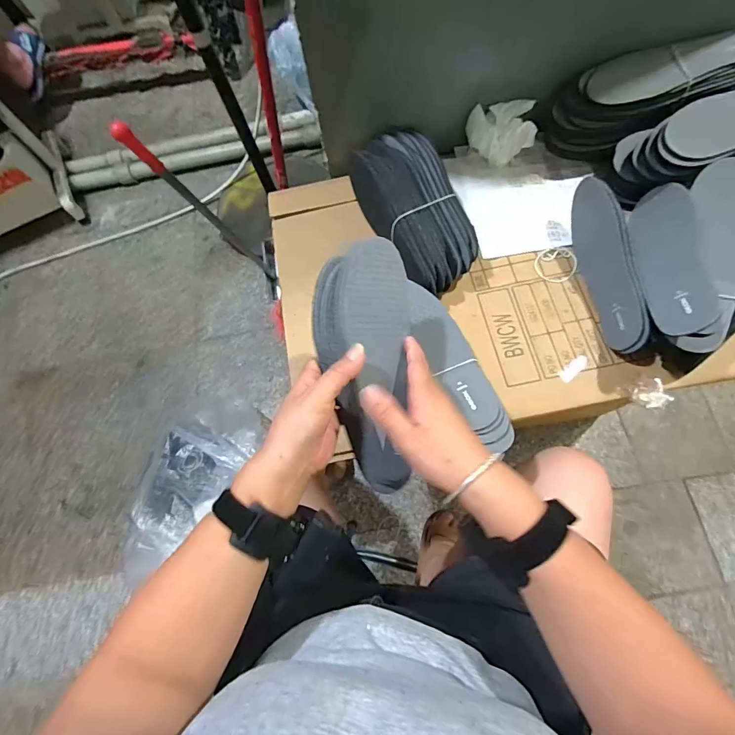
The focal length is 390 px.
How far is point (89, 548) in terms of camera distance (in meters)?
1.040

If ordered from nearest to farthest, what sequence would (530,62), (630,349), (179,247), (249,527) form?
(249,527)
(630,349)
(530,62)
(179,247)

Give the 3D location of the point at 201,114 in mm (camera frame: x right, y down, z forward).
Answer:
(-628, -959, 1492)

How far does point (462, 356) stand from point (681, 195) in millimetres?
332

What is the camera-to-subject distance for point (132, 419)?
3.736 ft

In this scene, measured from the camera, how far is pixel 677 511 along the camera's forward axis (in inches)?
38.52

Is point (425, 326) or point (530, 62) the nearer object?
point (425, 326)

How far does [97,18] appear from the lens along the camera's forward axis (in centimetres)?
154.8

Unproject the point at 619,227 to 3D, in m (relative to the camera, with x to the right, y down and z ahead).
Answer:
(0.304, -0.169, 0.475)

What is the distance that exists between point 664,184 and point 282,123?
1.297 meters

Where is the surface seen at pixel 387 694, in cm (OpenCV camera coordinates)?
(1.1, 18.5, 22.2)

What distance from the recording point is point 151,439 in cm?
112.8

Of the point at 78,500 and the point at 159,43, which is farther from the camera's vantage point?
the point at 159,43

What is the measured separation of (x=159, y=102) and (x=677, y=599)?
228.2 centimetres

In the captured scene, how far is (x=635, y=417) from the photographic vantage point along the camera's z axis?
107.2 centimetres

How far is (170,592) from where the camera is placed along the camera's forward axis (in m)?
0.282

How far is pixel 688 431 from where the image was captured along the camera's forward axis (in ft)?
3.450

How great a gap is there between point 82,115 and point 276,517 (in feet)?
6.408

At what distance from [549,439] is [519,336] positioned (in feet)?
2.142

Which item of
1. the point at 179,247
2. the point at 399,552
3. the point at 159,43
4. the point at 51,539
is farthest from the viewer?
the point at 159,43

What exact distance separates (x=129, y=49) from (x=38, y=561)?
69.39 inches

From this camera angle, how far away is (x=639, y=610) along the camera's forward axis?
24.8 centimetres

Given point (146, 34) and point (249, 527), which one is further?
point (146, 34)
